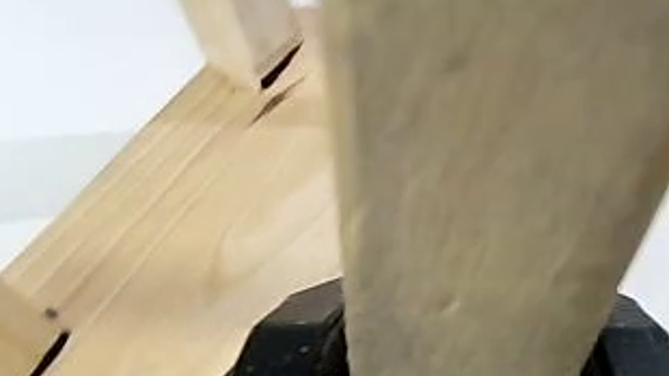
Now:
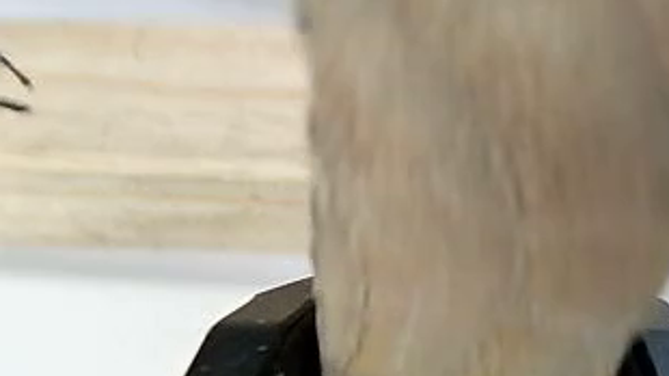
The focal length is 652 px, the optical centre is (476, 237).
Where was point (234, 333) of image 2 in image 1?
on the gripper
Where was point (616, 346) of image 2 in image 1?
on the gripper
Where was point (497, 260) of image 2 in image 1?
moved
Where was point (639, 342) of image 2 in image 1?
on the gripper
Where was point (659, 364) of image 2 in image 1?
on the gripper
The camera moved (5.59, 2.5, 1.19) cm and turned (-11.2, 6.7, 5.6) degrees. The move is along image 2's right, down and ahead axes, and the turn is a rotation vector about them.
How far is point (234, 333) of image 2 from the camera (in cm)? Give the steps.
In image 1: it moves with the camera, so can't triangulate
Depth ≈ 6.8 cm
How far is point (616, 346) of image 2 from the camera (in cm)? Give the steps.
In image 1: it moves with the camera, so can't triangulate
Depth ≈ 6.3 cm
